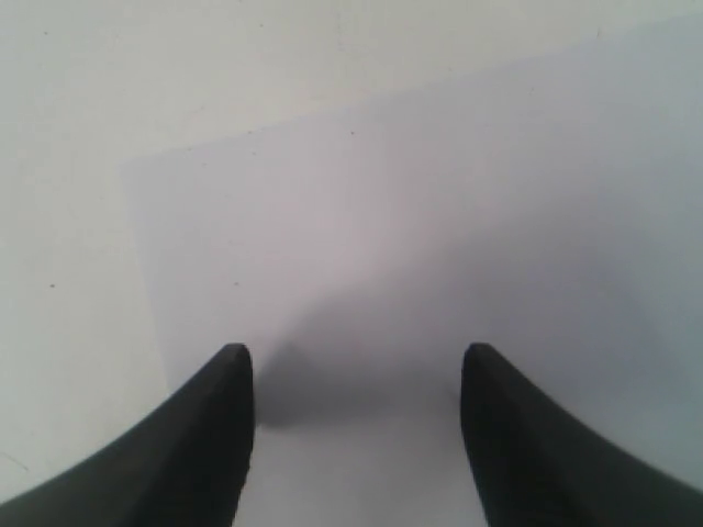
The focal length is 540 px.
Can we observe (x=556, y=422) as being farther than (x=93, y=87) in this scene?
No

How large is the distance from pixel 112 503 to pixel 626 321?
11.8cm

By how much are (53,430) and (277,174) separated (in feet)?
0.259

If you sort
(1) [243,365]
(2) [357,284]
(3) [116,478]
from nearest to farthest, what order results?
(3) [116,478], (1) [243,365], (2) [357,284]

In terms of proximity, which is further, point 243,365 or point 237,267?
point 237,267

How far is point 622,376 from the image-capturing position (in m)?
0.130

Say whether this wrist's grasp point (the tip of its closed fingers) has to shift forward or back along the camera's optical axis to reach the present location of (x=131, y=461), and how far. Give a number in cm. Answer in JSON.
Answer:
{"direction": "back", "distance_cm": 4.6}

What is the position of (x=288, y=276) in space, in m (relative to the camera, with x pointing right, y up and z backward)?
(-0.015, -0.009, -0.134)

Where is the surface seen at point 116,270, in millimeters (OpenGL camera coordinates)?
(-57, -8, -133)

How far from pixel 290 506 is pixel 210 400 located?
0.045m

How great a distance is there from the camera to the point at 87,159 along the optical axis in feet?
0.459

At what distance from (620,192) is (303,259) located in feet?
0.275

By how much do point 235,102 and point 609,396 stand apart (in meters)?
0.119

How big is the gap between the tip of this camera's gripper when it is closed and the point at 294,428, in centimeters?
1.9

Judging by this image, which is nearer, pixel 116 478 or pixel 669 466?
pixel 116 478

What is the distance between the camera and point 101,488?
67 mm

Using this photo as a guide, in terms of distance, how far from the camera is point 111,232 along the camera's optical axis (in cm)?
13.5

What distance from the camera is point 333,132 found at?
144 millimetres

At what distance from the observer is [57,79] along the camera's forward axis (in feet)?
0.477

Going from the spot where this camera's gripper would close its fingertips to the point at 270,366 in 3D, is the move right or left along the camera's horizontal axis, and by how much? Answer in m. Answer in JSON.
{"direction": "left", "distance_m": 0.020}

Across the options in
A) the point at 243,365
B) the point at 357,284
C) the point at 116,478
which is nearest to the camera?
the point at 116,478

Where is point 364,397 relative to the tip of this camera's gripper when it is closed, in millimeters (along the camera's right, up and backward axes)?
(2, -5, -7)

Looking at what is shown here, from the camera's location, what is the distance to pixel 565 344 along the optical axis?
13.1 cm

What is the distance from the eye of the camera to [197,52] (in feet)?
0.487

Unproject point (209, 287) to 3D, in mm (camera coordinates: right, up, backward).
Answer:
(-34, -12, -132)

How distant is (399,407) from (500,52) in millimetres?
99

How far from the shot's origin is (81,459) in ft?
0.401
